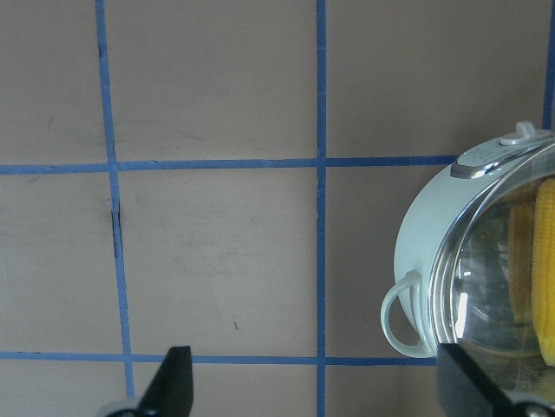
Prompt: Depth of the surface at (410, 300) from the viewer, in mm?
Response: roughly 365 millimetres

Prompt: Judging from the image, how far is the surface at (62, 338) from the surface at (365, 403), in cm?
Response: roughly 38.7 centimetres

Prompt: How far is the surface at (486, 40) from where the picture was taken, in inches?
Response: roughly 16.5 inches

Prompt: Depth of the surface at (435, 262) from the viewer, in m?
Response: roughly 0.329 metres

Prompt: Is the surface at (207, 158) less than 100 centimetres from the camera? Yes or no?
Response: yes

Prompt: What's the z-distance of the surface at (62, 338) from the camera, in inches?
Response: roughly 19.8 inches

